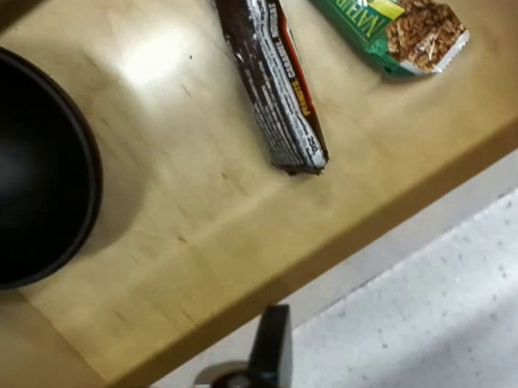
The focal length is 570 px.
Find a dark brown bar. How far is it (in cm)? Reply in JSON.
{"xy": [274, 80], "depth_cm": 29.5}
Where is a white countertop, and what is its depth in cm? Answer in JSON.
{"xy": [496, 297], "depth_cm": 21.0}
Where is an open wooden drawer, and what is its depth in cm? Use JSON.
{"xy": [185, 251], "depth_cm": 35.3}
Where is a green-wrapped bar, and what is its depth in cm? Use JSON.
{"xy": [378, 26], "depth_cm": 29.8}
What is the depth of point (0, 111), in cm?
30.2
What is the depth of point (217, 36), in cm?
31.4
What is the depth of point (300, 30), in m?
0.32
